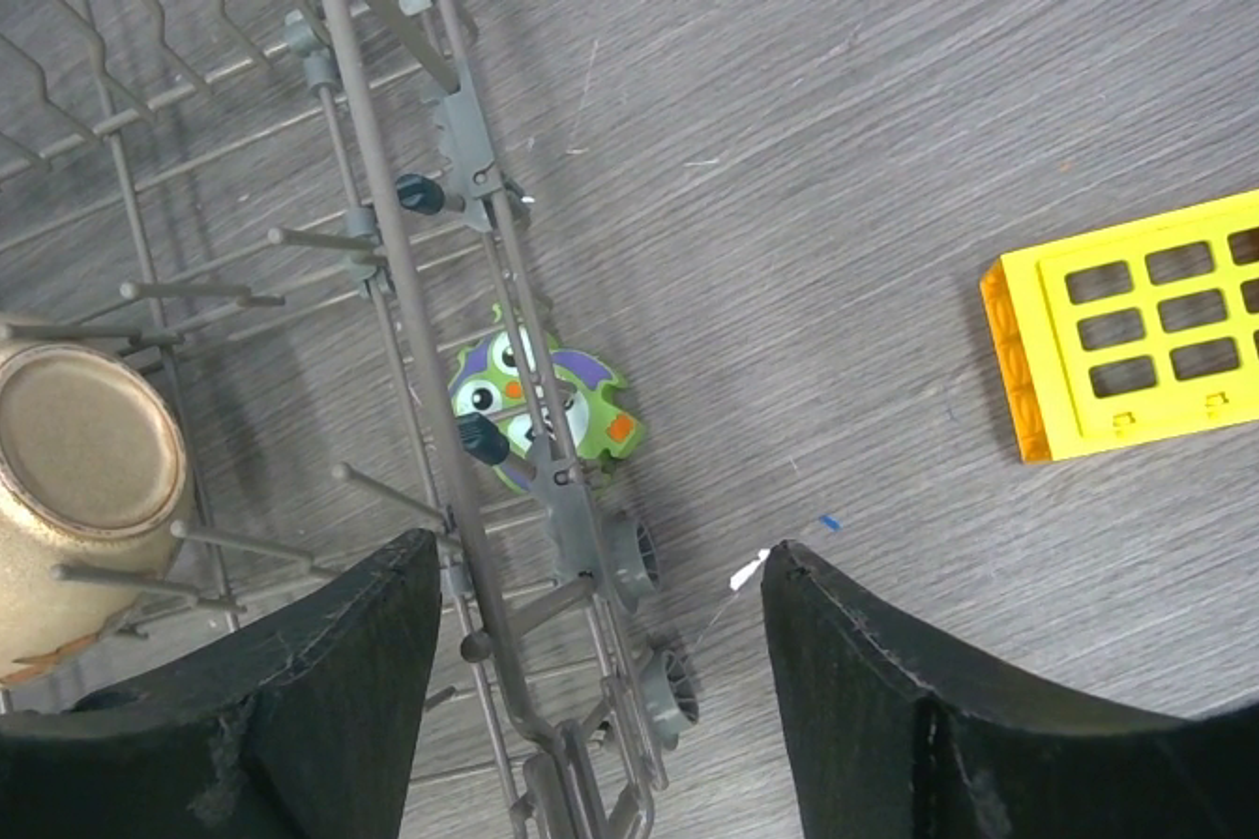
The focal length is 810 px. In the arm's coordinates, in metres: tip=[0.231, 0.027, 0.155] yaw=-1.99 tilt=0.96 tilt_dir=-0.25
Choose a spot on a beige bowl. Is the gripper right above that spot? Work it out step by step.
Beige bowl: pixel (10, 476)
Going straight down, the gripper lands at: (703, 536)
Gap right in the picture ≈ -0.158 m
Gap up in the picture ≈ 0.018 m
Picture right, in the arm's axes = (cos(yaw), sin(yaw)) = (cos(-1.99), sin(-1.99)) = (-0.407, -0.913)
Picture up, in the arm's axes = (-sin(yaw), cos(yaw)) = (0.913, -0.407)
Move = gap right × picture right + gap up × picture up = -0.158 × (-0.407, -0.913) + 0.018 × (0.913, -0.407) = (0.081, 0.137) m
Goal = tip + move = (0.231, 0.027) + (0.081, 0.137) = (0.312, 0.164) m
Distance to move = √(0.081² + 0.137²) = 0.159 m
Lined up (within 0.02 m)? 0.159 ≥ 0.02, so no
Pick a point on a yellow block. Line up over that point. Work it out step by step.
Yellow block: pixel (1207, 317)
Going straight down, the gripper lands at: (703, 536)
Gap right in the picture ≈ 0.149 m
Gap up in the picture ≈ 0.063 m
Picture right, in the arm's axes = (cos(yaw), sin(yaw)) = (cos(-1.99), sin(-1.99)) = (-0.407, -0.913)
Picture up, in the arm's axes = (-sin(yaw), cos(yaw)) = (0.913, -0.407)
Move = gap right × picture right + gap up × picture up = 0.149 × (-0.407, -0.913) + 0.063 × (0.913, -0.407) = (-0.003, -0.162) m
Goal = tip + move = (0.231, 0.027) + (-0.003, -0.162) = (0.228, -0.135) m
Distance to move = √((-0.003)² + (-0.162)²) = 0.162 m
Lined up to begin with (within 0.02 m)? 0.162 ≥ 0.02, so no
